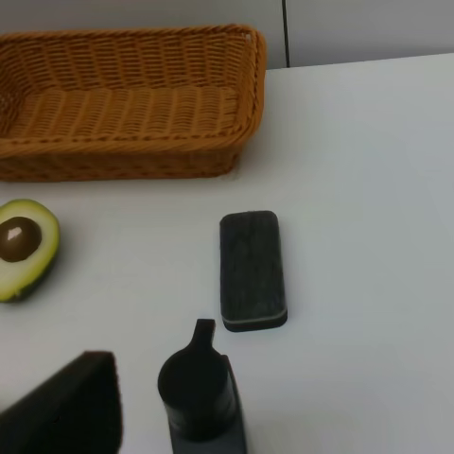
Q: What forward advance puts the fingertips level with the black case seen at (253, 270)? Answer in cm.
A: 30.3cm
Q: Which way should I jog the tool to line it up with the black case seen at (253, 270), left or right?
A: left
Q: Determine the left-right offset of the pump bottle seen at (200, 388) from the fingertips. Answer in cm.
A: 4.9cm to the left
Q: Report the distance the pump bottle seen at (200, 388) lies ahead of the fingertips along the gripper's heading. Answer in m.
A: 0.108m
